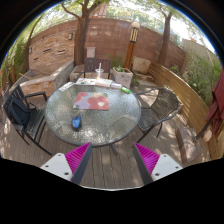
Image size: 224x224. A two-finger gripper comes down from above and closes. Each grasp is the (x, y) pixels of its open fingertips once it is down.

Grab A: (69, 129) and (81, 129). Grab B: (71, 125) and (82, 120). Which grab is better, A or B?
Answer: B

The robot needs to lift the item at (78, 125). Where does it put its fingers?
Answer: [[70, 124], [83, 121]]

